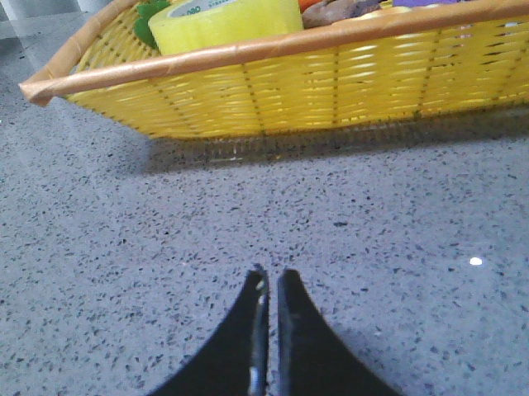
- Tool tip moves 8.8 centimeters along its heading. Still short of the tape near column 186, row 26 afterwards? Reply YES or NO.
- YES
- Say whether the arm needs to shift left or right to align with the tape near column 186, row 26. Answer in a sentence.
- To line up with the tape near column 186, row 26, the gripper must shift left.
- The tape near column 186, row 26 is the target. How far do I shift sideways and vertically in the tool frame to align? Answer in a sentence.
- The sideways and vertical offset from the gripper's axis to the tape near column 186, row 26 is 5.2 centimeters to the left and 7.7 centimeters up.
